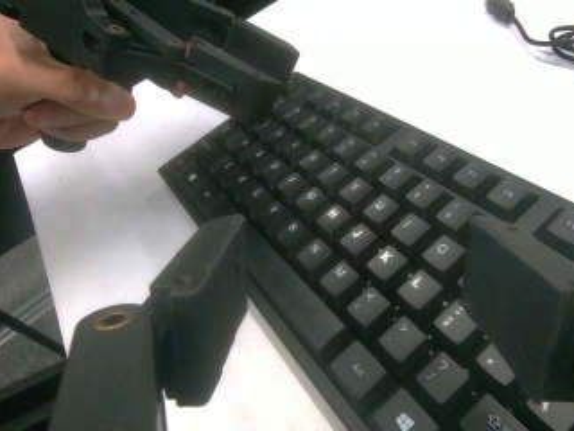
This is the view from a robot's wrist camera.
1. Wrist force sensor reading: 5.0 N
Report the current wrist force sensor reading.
5.0 N
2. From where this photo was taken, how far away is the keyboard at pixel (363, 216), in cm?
18.6
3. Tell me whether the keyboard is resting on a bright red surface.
No, the surface under the keyboard is white.
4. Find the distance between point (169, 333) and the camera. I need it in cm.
7.1
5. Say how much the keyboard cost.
Can't tell from the photo.
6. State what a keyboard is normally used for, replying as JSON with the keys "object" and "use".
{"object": "keyboard", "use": "typing text and commands into a computer"}
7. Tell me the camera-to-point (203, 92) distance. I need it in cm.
17.8
